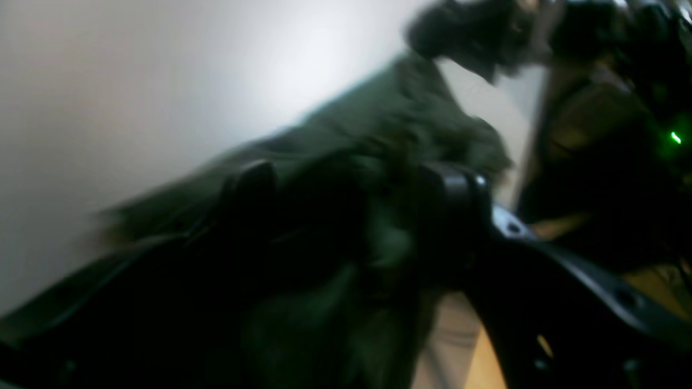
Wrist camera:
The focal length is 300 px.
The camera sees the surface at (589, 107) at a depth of 0.753 m.
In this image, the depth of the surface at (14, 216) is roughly 0.156 m.
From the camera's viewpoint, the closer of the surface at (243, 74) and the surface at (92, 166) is the surface at (92, 166).
